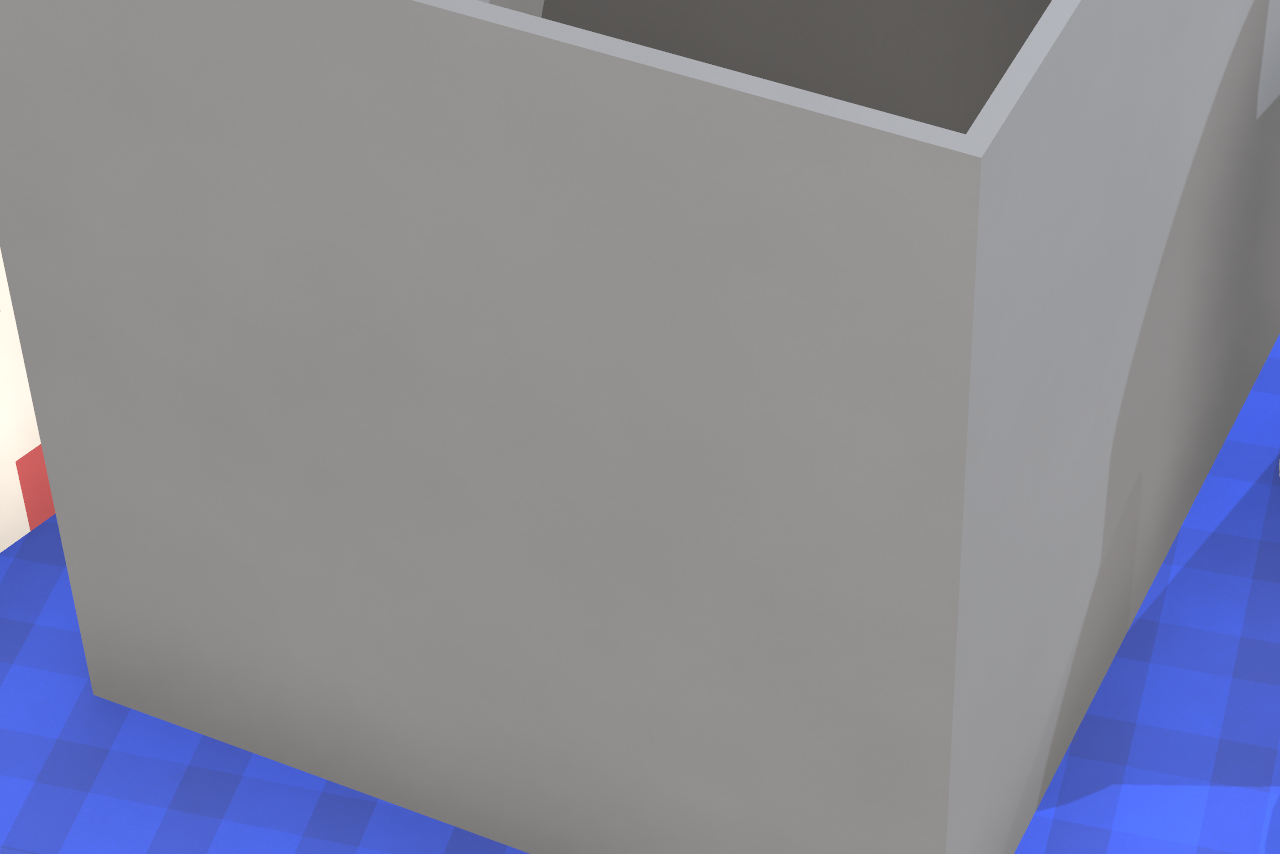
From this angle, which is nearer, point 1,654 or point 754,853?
point 754,853

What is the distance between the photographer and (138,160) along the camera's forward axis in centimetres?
63.8

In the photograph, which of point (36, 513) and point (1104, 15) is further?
point (36, 513)

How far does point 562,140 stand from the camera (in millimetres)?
585

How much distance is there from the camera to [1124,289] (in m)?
0.666

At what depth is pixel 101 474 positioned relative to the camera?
708mm

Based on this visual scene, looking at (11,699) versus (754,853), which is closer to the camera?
(754,853)

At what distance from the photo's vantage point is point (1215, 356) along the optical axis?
770 millimetres

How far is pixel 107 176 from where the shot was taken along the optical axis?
645 millimetres

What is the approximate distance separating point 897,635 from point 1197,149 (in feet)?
0.420

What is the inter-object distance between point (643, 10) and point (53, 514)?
21.6 cm

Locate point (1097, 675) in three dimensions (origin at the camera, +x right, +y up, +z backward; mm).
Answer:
(99, -54, -752)

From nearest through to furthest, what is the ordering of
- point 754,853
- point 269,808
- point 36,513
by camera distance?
1. point 754,853
2. point 269,808
3. point 36,513

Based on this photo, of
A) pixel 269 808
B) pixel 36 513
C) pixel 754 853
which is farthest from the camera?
pixel 36 513

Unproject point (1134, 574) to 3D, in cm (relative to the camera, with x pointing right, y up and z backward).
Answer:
(10.8, -3.2, -75.7)

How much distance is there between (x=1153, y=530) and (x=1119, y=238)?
129 mm

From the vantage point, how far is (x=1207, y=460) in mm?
798

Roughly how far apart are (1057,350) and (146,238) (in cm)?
17.1

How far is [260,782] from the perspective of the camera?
29.33 inches

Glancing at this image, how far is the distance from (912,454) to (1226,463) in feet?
0.746

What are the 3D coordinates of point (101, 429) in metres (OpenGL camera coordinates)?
(-0.108, -0.001, -0.698)

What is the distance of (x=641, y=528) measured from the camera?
0.642 meters

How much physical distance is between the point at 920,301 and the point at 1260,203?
217 mm
